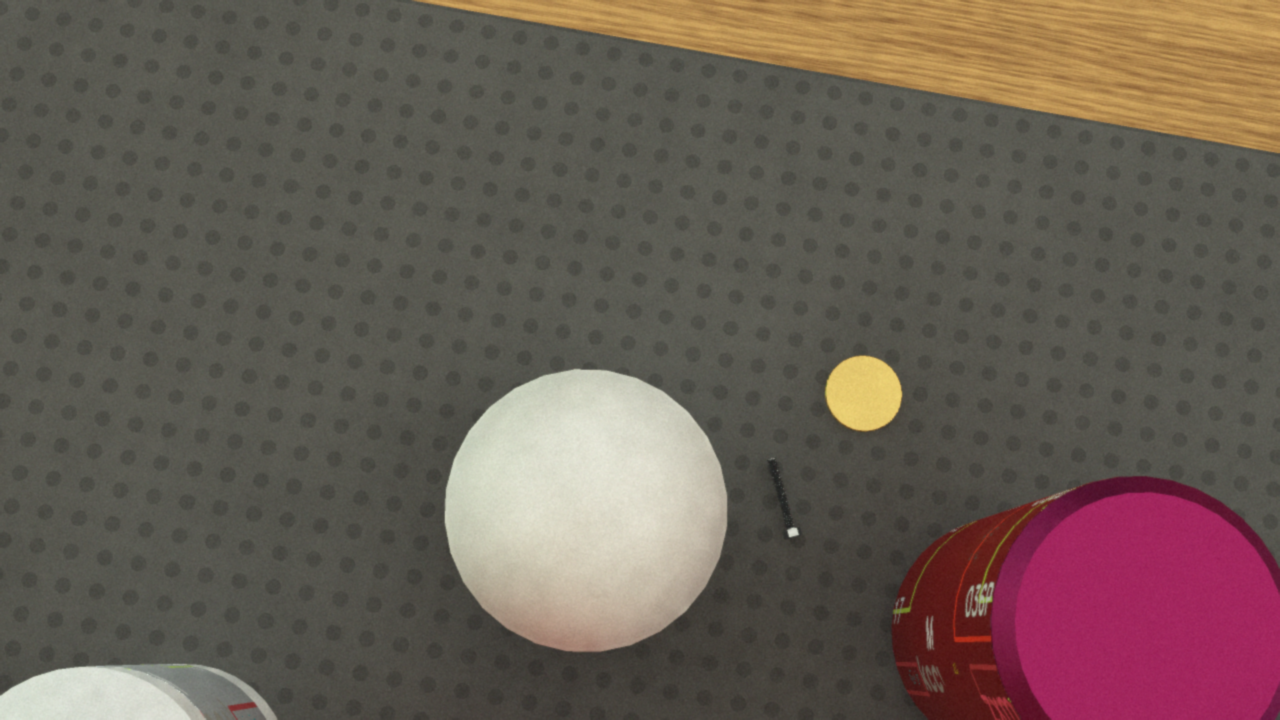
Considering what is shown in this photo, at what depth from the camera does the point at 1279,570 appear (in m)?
0.349

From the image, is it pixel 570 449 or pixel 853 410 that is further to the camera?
pixel 853 410

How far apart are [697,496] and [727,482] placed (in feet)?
0.209

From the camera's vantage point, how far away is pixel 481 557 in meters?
0.402

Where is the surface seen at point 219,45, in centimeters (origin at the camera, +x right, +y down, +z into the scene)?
(-12.6, -9.4, 48.6)

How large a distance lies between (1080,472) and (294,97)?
25.7cm

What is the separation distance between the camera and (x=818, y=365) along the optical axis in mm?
475

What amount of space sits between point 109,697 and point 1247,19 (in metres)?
1.362

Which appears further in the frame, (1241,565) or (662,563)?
(662,563)

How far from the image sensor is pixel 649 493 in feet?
1.296

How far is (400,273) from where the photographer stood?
47.5cm

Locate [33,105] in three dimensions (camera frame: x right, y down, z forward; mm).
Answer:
(-180, -75, 480)

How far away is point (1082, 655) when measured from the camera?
1.119 feet

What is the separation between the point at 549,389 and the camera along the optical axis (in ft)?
1.349

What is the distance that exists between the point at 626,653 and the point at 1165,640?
0.165 m

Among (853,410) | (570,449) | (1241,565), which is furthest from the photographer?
(853,410)

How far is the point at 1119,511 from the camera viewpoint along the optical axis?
34.7 centimetres
